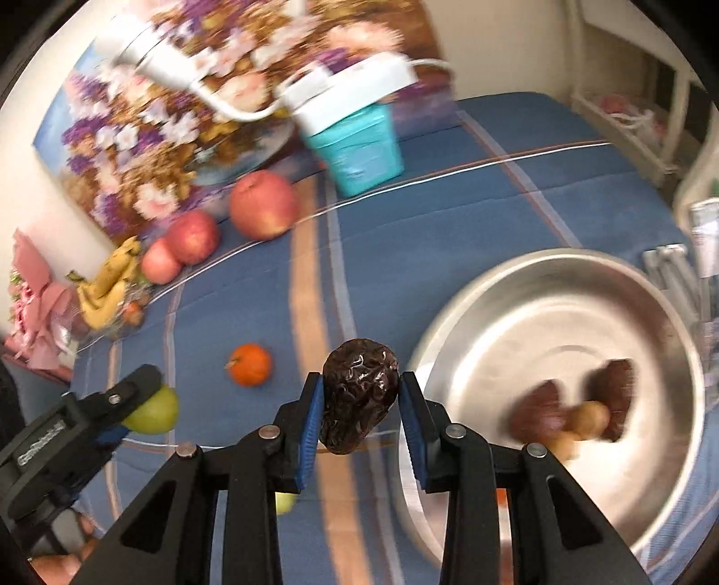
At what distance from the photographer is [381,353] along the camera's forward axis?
12.2 centimetres

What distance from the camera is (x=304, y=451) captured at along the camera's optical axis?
72 millimetres

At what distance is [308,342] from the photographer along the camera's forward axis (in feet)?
0.740

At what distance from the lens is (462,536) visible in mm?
39

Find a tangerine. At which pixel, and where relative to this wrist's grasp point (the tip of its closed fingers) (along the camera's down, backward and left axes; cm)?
(250,365), offset (1.0, -8.4, 9.1)

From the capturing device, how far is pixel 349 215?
10.68 inches

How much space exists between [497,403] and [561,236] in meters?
0.152

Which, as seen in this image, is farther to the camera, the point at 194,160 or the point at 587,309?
the point at 194,160

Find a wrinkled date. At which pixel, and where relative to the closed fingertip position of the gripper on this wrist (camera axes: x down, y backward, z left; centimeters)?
(360,401), offset (0.2, 1.7, 0.0)

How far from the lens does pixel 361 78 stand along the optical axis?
7.15 inches

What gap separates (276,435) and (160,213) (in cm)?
43.1

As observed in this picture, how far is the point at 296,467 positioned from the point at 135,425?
0.139 metres

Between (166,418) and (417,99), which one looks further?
(417,99)

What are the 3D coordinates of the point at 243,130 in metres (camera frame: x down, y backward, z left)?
(-0.222, -0.269, 0.142)

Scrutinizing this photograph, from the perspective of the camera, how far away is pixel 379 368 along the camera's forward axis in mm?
116

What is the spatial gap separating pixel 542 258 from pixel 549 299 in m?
0.032

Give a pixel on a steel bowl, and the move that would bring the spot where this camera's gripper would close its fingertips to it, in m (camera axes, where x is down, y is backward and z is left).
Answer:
[494, 288], offset (-0.050, -0.036, -0.088)

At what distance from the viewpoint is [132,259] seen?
0.328 m

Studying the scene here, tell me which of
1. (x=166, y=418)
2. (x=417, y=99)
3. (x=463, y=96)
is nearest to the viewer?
(x=166, y=418)

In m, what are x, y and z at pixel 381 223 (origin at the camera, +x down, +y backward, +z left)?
(-0.081, -0.251, -0.022)
